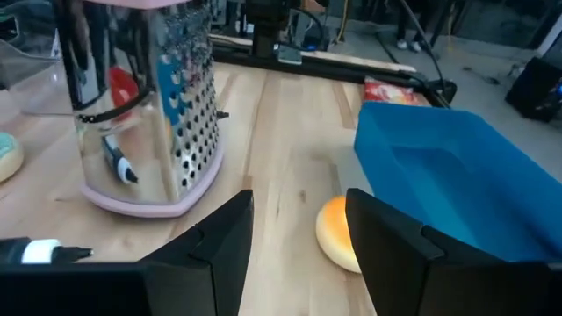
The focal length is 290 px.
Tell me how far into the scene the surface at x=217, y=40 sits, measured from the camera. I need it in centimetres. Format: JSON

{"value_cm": 67.6}

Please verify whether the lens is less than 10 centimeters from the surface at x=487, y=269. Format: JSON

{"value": true}

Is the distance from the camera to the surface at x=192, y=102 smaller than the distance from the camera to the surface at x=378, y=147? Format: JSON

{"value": true}

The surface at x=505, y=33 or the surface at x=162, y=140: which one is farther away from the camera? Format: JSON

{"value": "surface at x=505, y=33"}

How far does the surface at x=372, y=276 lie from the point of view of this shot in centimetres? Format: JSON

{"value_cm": 8.4}

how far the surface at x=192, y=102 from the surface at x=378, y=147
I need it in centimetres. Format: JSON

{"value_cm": 21.4}

